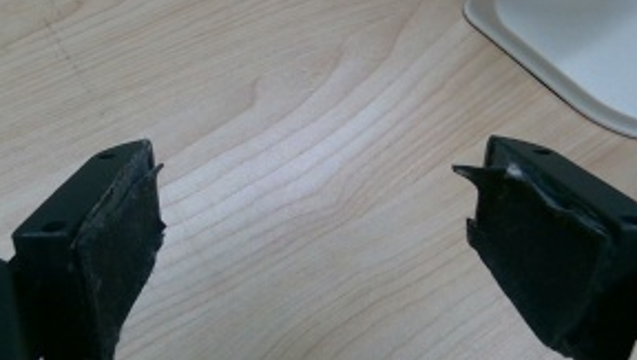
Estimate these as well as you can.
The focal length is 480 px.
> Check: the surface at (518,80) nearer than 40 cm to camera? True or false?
True.
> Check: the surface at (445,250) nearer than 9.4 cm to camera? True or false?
False.
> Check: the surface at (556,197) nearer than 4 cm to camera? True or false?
False.
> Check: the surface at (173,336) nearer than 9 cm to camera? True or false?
False.
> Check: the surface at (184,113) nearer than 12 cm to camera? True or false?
False.
